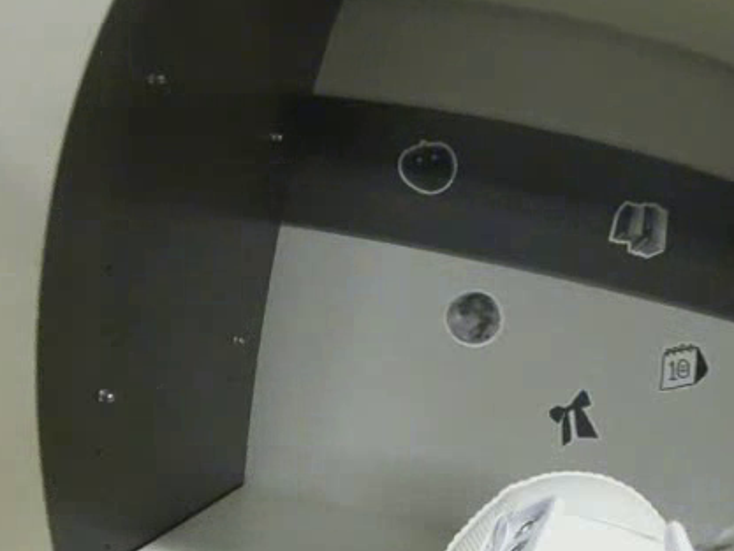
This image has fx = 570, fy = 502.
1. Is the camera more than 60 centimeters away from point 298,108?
No
